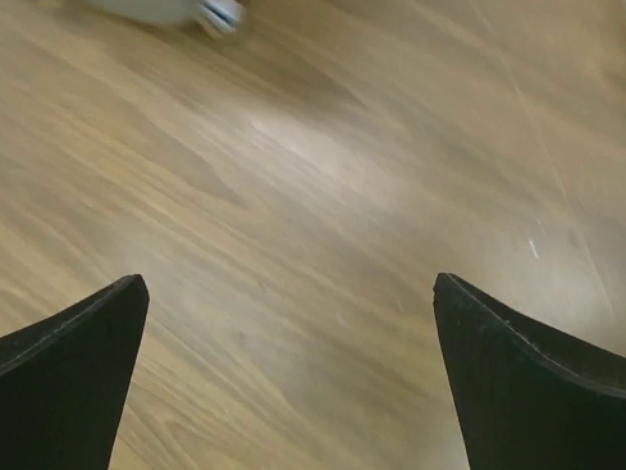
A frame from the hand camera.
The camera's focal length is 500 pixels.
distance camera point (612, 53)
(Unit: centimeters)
Point (612, 53) sits about 24.1 centimeters away.
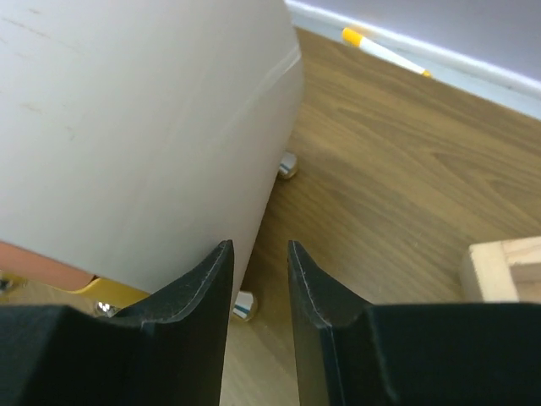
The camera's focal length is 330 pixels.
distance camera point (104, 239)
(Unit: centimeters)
Point (104, 239) sits about 11.1 centimeters away.
